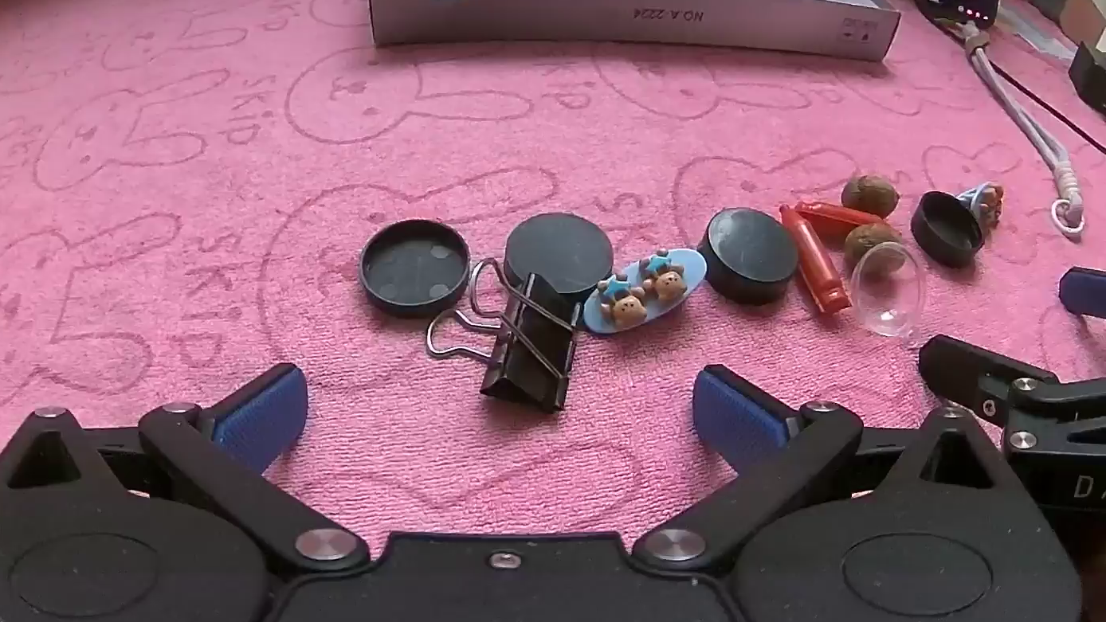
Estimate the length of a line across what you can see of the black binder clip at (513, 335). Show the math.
True span: about 4.0 cm
Edges: (446, 311), (573, 357)
Span in the image = sqrt((573 - 446)^2 + (357 - 311)^2) = 135 px
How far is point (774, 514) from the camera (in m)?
0.064
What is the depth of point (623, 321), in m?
0.164
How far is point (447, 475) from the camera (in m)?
0.140
